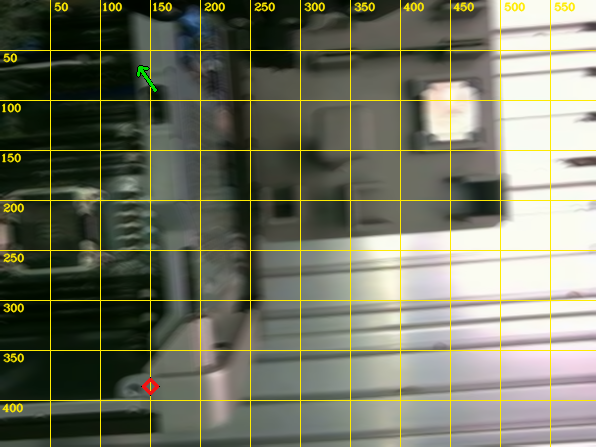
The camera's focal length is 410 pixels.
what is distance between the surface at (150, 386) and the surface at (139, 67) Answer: 16.4 centimeters
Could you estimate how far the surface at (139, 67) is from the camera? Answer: 20.2 centimeters
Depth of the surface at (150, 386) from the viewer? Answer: 21.7 centimeters
